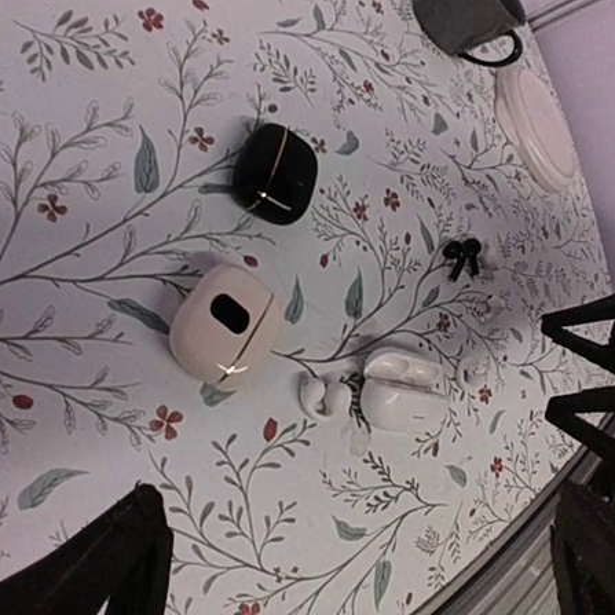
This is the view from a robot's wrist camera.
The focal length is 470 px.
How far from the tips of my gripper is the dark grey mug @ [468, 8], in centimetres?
44.0 centimetres
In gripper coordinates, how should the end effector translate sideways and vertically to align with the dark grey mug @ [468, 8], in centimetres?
right by 10.2 centimetres, then up by 15.2 centimetres
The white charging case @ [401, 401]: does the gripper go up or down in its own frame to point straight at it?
down
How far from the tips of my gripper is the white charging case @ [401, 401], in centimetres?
15.8 centimetres
